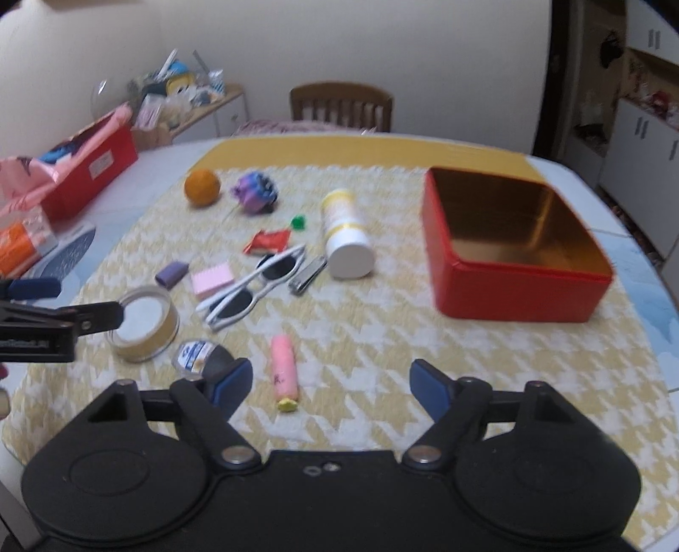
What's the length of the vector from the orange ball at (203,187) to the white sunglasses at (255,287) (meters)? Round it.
~0.20 meters

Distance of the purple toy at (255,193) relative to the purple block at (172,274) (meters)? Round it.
About 0.14 meters, straight-line.

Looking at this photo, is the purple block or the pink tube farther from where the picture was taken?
The farther one is the purple block.

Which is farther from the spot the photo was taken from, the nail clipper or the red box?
The nail clipper is farther.

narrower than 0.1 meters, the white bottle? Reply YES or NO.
YES.

